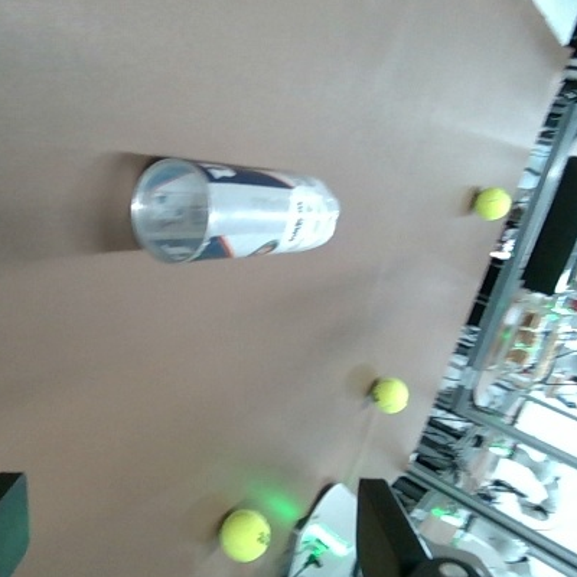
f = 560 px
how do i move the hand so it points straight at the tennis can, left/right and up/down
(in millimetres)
right 12 / up 102
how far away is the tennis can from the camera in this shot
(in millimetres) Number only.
412
